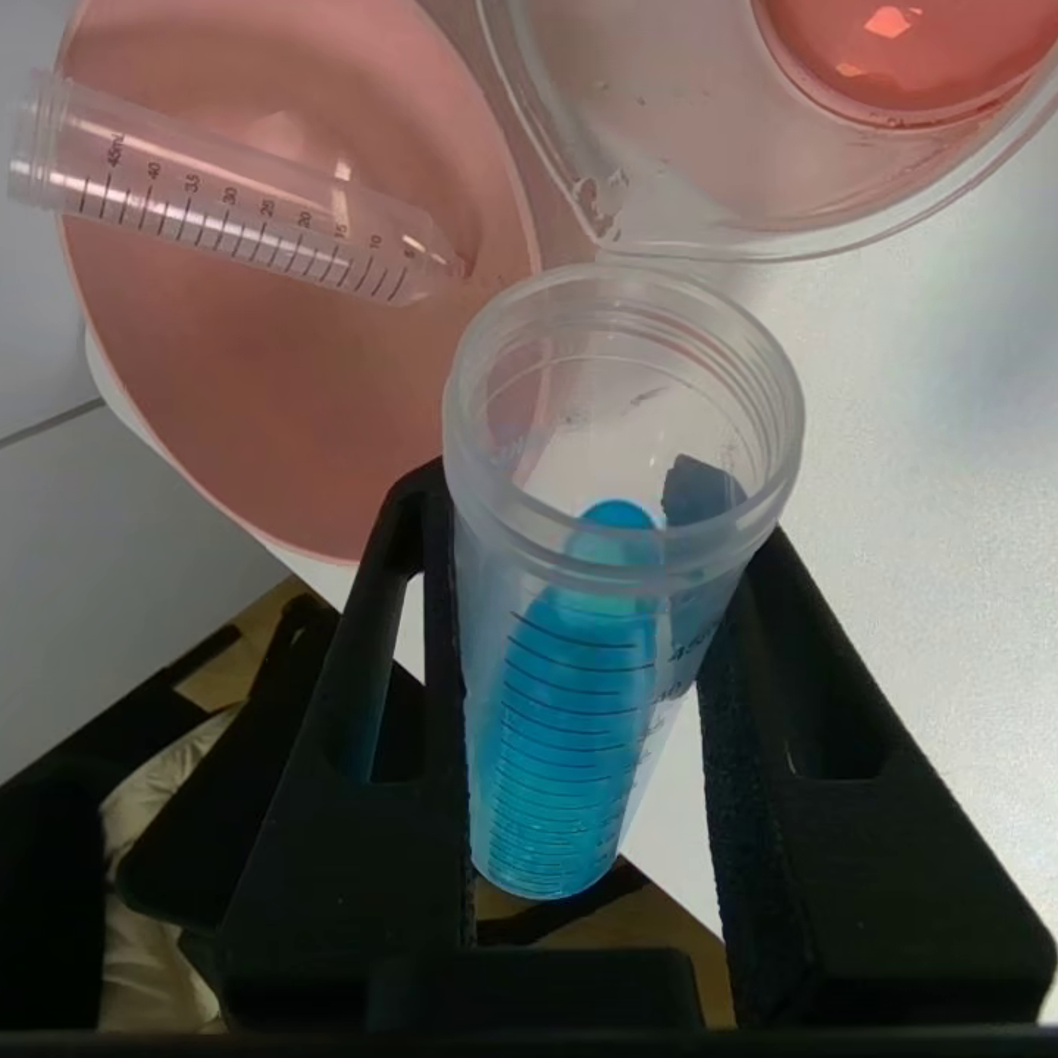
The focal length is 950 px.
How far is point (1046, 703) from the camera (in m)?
0.25
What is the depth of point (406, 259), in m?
0.25
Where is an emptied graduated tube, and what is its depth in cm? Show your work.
Position in the image: (229, 190)
Opposite edges: (17, 131), (464, 264)
Span in pixels = sqrt((464 - 17)^2 + (264 - 131)^2) = 466 px
Actual span ≈ 11.3 cm
Distance from the camera = focal length * actual span / span in pixels = 950 * 11.3 / 466 = 23.0 cm
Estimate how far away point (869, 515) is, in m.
0.25
